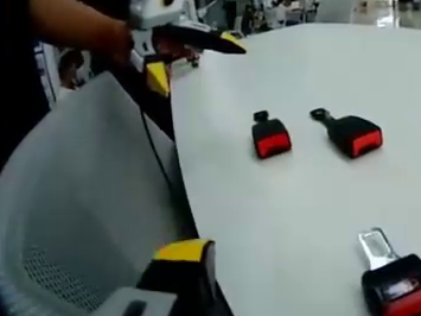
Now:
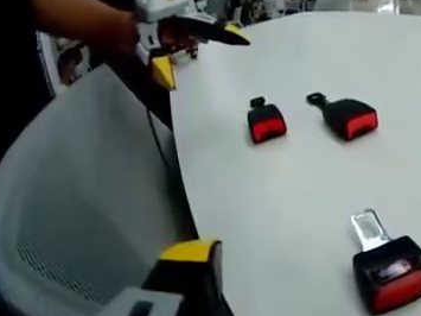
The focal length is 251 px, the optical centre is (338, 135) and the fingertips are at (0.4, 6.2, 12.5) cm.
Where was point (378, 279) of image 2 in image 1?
[387, 296]
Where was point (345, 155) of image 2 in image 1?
[350, 172]
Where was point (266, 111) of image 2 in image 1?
[270, 125]
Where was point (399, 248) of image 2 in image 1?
[406, 266]
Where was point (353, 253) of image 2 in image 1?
[362, 271]
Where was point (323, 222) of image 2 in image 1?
[330, 240]
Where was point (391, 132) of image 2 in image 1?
[396, 149]
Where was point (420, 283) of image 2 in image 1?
out of view
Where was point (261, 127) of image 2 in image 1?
[266, 142]
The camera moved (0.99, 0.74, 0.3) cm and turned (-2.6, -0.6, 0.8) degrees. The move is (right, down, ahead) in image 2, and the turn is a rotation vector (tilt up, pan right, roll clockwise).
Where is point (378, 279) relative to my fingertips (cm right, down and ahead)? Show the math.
In image 1: (387, 296)
Lens distortion: too large to triangulate
Depth by eye ≈ 14.1 cm
Right of the camera ≈ 2.6 cm
Down from the camera ≈ 9.2 cm
Offset = (right, down, depth) − fingertips = (2.6, 9.2, 14.1) − (0.4, 6.2, 12.5) = (2.2, 3.0, 1.6) cm
Between the fingers? no
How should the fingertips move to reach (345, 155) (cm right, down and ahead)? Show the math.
In image 1: (350, 172)
Lens distortion: small
Corrected for the turn = (350, 172) rotated by (2.6, 0.6, -0.8) degrees = (353, 160)
Shift in x = 353 − 345 = 8 px, too small to triangulate
Depth by eye ≈ 29.1 cm
Right of the camera = (x − centre x) × depth ÷ focal length = (345 − 338) × 29.1 ÷ 251 = 0.8 cm
Down from the camera = (y − centre y) × depth ÷ focal length = (155 − 135) × 29.1 ÷ 251 = 2.3 cm
Offset = (right, down, depth) − fingertips = (0.8, 2.3, 29.1) − (0.4, 6.2, 12.5) = (0.4, -3.9, 16.6) cm
Between the fingers? no
